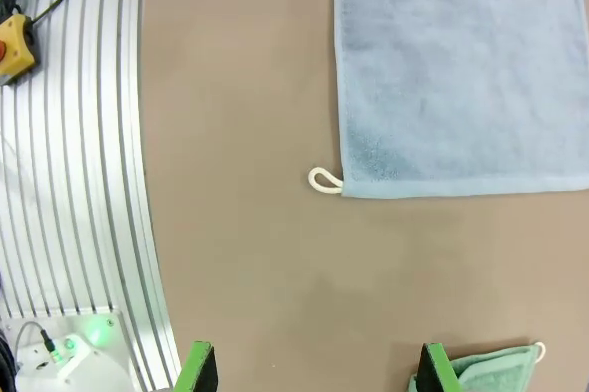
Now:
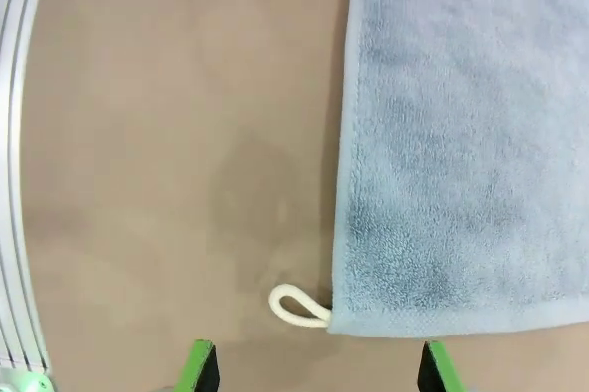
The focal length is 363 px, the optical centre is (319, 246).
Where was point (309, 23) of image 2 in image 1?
[314, 32]
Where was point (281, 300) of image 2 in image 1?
[315, 176]
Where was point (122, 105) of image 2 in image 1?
[216, 79]
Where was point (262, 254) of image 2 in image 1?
[302, 152]
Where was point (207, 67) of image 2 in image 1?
[264, 57]
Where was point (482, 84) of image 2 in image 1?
[410, 54]
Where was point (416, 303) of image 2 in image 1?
[390, 175]
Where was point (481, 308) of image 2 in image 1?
[430, 178]
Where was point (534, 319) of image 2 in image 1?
[468, 187]
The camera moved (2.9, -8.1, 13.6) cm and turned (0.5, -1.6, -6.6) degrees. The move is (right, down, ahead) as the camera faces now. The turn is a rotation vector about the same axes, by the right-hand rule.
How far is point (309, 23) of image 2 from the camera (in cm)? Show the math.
Match in image 1: (314, 32)
Lens distortion: too large to triangulate
Depth by eye: about 14.3 cm
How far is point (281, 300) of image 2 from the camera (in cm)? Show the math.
Match in image 1: (315, 176)
Lens distortion: small
With the camera's turn undone = (315, 176) rotated by (-0.5, 1.6, 6.6) degrees = (333, 180)
Parallax in y = 180 - 300 = -120 px
Pixels from centre = 180 - 246 = -66 px
Depth = (focal length * move down - pixels from centre * move ahead) / parallax = (363 * (-8.1) - (-66) * 13.6) / (-120) = (-2940.3 - (-897.6)) / (-120) = -2042.7 / (-120) = 17.0 cm
